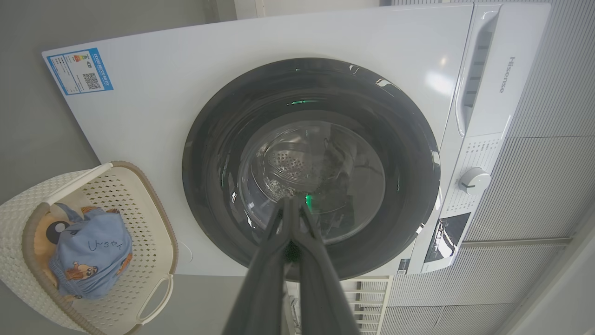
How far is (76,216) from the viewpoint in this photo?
0.401 metres

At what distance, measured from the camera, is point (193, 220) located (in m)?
0.540

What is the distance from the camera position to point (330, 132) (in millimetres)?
447

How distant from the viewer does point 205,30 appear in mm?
344

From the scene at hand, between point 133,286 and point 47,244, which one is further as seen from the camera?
point 133,286

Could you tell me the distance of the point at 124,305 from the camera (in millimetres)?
440

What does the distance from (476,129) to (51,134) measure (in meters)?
0.776

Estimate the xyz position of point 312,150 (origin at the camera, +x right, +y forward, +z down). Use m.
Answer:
(0.029, 0.486, -0.058)

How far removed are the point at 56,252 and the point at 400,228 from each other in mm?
607

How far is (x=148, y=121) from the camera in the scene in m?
0.416

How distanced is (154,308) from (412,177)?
1.864 ft

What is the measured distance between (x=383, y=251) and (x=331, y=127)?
0.293 metres

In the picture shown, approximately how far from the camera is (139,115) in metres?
0.411

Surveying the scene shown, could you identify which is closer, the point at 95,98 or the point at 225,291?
the point at 95,98

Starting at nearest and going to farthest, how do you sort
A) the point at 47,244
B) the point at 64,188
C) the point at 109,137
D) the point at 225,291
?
the point at 64,188, the point at 47,244, the point at 109,137, the point at 225,291

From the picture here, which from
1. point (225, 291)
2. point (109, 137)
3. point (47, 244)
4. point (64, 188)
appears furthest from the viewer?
point (225, 291)

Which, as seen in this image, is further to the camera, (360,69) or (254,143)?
(254,143)

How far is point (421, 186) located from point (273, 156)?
298 millimetres

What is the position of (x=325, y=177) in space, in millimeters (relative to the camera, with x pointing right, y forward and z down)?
(61, 519, -1)

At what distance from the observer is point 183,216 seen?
0.533 m

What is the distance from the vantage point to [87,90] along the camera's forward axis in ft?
1.279

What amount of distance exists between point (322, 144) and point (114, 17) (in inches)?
22.15

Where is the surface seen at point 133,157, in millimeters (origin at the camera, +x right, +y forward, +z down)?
(-332, 455, -43)
